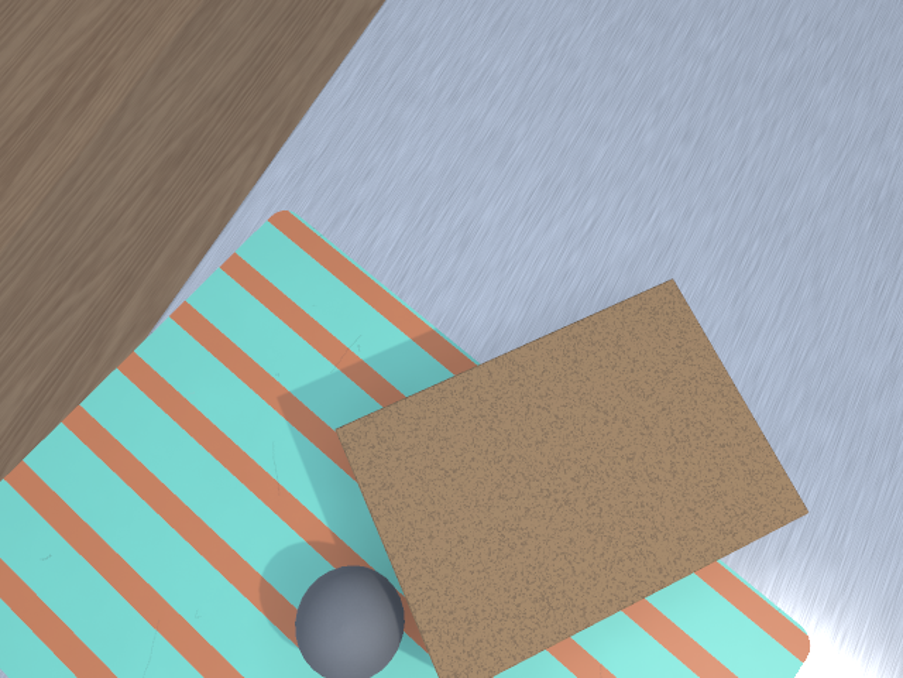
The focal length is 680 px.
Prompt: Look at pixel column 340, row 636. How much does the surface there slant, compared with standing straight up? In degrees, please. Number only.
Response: 83

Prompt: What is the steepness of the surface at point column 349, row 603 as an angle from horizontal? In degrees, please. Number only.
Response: 24

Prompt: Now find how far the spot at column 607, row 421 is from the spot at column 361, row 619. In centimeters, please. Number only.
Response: 15.8

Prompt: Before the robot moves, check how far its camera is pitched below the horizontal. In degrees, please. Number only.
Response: 74

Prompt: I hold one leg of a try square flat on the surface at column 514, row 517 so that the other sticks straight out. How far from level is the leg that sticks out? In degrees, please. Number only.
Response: 90

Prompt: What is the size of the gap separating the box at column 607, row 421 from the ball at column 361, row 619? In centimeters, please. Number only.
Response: 0.5

